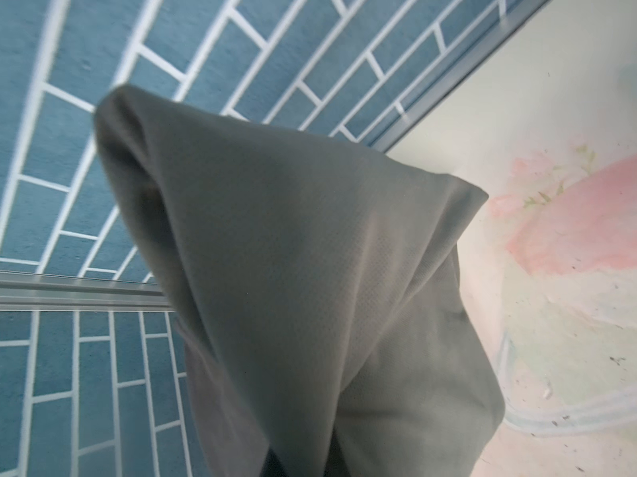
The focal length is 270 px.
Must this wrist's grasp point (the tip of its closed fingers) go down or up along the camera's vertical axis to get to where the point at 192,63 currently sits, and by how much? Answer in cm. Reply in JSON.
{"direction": "up", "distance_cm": 18.3}

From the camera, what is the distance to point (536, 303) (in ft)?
0.79

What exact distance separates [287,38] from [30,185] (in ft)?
0.81

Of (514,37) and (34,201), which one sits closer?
(34,201)

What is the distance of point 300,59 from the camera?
0.25 metres

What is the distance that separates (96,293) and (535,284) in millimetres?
503

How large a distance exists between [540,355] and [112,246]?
17.49 inches

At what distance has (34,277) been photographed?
0.932 ft

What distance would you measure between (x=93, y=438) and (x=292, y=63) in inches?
18.35

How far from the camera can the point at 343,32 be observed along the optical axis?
0.806ft

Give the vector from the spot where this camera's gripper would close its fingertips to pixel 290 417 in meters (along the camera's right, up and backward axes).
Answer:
(-0.002, 0.009, 0.016)

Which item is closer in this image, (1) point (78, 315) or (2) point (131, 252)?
(2) point (131, 252)

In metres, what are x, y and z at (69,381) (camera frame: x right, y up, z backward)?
(-0.328, -0.175, -0.322)

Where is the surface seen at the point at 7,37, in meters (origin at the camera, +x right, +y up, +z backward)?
(-0.185, 0.112, -0.158)

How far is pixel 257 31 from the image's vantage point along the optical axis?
0.22m

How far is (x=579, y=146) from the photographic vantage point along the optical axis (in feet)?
0.81

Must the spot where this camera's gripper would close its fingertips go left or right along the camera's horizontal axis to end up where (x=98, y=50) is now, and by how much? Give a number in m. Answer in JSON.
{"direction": "left", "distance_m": 0.142}

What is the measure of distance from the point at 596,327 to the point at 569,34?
0.24 m

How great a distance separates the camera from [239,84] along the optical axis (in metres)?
0.24

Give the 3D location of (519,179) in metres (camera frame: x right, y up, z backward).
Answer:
(0.188, 0.050, -0.267)

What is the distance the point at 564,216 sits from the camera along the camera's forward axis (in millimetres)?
243

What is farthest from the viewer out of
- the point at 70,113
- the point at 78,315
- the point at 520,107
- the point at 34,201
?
the point at 78,315

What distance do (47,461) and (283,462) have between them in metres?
0.41

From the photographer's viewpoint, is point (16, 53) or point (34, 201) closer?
point (16, 53)

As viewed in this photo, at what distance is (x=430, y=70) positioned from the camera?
1.057 feet

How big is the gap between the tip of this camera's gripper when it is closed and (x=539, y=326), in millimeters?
242

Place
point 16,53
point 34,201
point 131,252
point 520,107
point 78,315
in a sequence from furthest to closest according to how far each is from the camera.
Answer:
point 78,315 → point 131,252 → point 520,107 → point 34,201 → point 16,53
